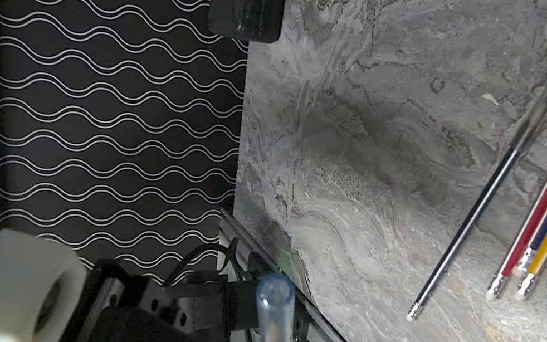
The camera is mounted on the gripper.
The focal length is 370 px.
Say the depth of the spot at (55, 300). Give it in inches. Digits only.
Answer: 5.2
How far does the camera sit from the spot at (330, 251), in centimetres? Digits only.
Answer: 41.0
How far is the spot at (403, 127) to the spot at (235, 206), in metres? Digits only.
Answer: 0.465
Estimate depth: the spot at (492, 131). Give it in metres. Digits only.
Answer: 0.232
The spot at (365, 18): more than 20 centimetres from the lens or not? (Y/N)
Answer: Y
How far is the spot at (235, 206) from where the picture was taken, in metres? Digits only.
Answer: 0.729
